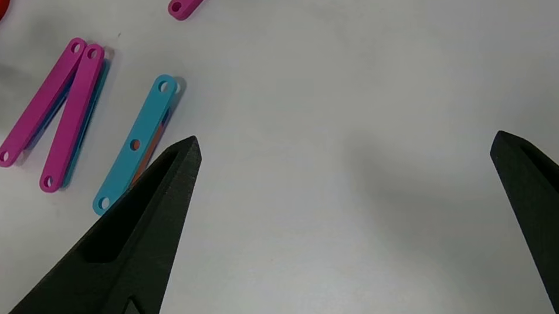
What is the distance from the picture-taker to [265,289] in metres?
0.256

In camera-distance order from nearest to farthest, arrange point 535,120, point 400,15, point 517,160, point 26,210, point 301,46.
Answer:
1. point 517,160
2. point 535,120
3. point 400,15
4. point 301,46
5. point 26,210

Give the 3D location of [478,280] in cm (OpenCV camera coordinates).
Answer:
(11.7, 7.3, 21.2)

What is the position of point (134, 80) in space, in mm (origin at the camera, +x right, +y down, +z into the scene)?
(-121, -64, 333)

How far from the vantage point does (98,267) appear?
0.079m

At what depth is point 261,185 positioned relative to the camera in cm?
27.3

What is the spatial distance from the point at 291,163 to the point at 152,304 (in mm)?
184

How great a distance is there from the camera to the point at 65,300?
0.236ft

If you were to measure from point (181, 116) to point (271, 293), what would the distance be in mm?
152

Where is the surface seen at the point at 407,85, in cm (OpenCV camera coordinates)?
(8.7, -4.8, 25.2)

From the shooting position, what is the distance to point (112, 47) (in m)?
0.349

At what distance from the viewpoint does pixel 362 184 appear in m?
0.248

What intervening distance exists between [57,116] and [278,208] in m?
0.224

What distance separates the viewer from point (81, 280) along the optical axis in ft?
0.249

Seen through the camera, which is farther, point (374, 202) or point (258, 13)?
point (258, 13)

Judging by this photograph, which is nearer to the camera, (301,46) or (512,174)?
(512,174)

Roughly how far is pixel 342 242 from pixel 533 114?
0.143 meters

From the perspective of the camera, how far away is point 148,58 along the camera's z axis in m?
0.333

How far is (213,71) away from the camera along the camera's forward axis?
307 millimetres

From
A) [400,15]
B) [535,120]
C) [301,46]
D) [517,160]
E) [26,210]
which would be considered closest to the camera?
[517,160]

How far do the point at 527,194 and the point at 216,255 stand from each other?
21.8 cm

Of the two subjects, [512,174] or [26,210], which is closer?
[512,174]

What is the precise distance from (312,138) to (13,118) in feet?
0.941
